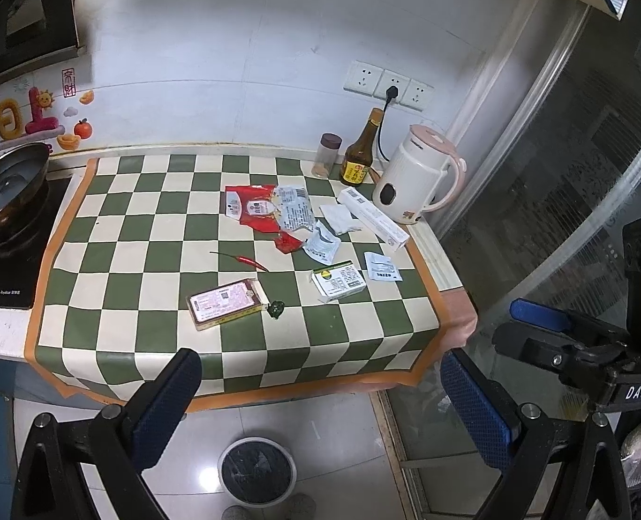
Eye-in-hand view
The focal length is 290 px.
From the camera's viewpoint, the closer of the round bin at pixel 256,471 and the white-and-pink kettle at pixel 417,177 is the white-and-pink kettle.
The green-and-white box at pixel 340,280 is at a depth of 43.8 centimetres.
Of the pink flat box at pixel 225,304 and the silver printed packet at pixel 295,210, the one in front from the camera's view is the pink flat box.
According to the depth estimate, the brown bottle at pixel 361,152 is 54.2 centimetres from the camera.
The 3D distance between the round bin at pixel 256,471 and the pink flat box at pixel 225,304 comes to 74.2 centimetres.
